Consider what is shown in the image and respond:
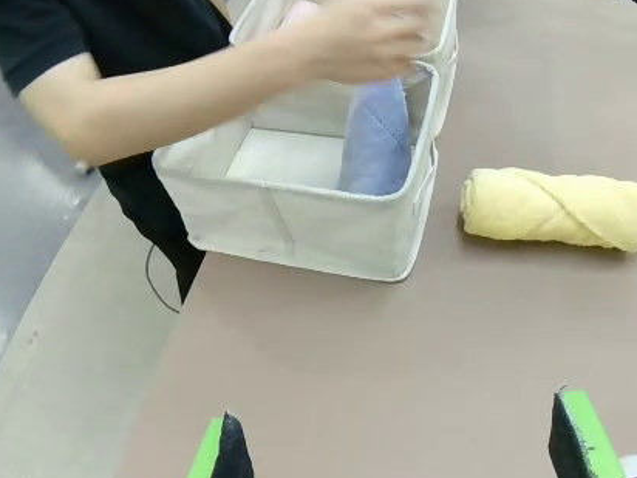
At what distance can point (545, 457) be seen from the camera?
1.592ft

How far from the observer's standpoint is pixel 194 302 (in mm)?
638

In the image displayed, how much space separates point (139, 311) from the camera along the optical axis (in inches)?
67.00

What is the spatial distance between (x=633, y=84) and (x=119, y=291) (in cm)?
157.5

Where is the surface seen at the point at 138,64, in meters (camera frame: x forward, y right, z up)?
(0.636, -0.219, 0.213)

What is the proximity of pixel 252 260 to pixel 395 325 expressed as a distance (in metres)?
0.187

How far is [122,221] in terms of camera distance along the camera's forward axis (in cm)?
193.8

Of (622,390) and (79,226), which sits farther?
(79,226)

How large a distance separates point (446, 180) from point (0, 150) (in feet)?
7.665

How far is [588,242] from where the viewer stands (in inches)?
23.10

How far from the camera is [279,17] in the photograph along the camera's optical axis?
82.5cm

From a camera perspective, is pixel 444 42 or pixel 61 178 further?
pixel 61 178

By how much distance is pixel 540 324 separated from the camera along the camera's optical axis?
22.40 inches

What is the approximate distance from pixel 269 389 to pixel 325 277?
0.144 metres

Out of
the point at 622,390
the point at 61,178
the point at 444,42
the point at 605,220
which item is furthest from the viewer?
the point at 61,178

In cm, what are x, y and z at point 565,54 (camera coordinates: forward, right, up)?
(82.6, 40.2, 30.6)

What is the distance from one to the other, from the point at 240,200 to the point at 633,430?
1.552 feet

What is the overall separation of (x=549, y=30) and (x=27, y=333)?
5.775ft

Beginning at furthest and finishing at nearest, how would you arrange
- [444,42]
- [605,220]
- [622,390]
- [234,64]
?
1. [444,42]
2. [605,220]
3. [622,390]
4. [234,64]

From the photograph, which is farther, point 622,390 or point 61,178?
point 61,178

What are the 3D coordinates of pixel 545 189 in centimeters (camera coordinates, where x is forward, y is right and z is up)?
(58.6, 25.1, 5.6)

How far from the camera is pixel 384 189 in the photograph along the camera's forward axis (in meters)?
0.598

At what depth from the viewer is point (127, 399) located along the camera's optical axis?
1.529m
